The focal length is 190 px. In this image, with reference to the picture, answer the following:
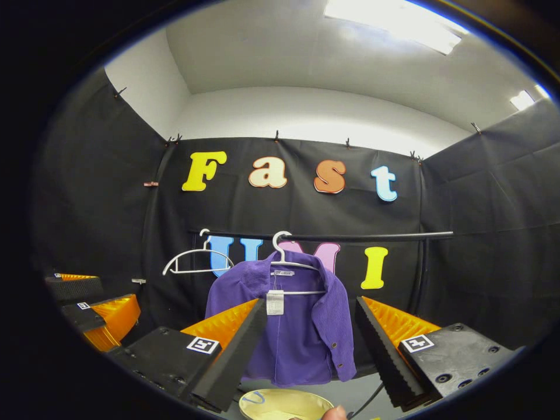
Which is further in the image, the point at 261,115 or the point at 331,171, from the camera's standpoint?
the point at 261,115

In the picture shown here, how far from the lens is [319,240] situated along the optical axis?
441 mm

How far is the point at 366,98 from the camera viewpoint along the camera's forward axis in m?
1.658

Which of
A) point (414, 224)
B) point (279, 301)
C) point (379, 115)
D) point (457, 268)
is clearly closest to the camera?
point (279, 301)

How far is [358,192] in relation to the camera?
108.4 cm

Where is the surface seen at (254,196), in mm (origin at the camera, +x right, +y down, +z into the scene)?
(-150, -90, 1082)

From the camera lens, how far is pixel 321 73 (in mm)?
1487

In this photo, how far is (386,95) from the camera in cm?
159.0

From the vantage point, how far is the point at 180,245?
1030 mm

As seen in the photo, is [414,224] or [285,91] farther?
[285,91]

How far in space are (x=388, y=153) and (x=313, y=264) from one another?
1.183 meters

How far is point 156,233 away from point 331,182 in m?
1.175

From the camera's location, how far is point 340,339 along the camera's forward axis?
430mm

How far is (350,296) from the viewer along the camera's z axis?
0.944m

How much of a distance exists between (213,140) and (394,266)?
155.4 cm

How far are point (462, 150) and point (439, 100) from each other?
4.844 ft

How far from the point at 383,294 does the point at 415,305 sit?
302 mm

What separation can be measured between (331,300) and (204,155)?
46.72 inches

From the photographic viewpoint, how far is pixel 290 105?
5.542 ft

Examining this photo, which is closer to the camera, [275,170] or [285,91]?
[275,170]

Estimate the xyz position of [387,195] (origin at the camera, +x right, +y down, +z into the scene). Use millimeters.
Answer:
(698, -112, 1072)

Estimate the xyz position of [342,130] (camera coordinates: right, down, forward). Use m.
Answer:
(0.575, -0.882, 1.580)

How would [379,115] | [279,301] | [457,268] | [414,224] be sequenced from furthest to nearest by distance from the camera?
1. [379,115]
2. [414,224]
3. [457,268]
4. [279,301]
